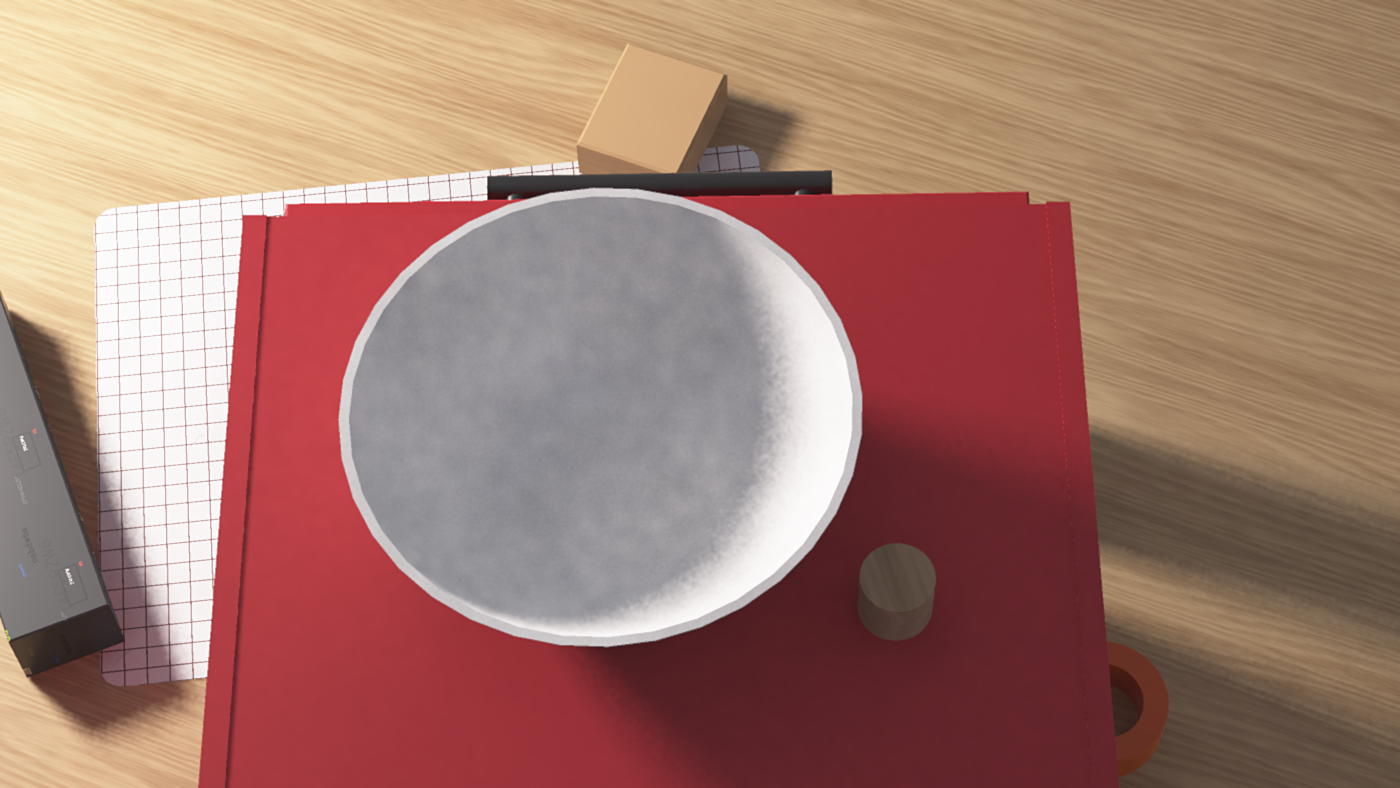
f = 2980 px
(1) the cylinder @ <896, 591> further than 42 centimetres from cam
Solution: Yes
(2) Need depth of point <406, 49> from the camera. A rough figure will do.
Solution: 136 centimetres
(3) Would you say point <1320, 269> is behind the bowl @ <600, 417>, depth-wise, from the camera's view?
Solution: Yes
(4) Work out how far the block @ <652, 116> is from the camera's viewpoint. A rough figure will do.
Solution: 131 centimetres
(5) Work out how far point <340, 188> is from the camera's viewpoint. A rough figure will do.
Solution: 133 centimetres
(6) What's the distance between the bowl @ <600, 417> and the cylinder @ <896, 591>? A rough figure will do.
Solution: 11 centimetres
(7) What's the depth to point <909, 765>? A rough figure will do.
Solution: 87 centimetres
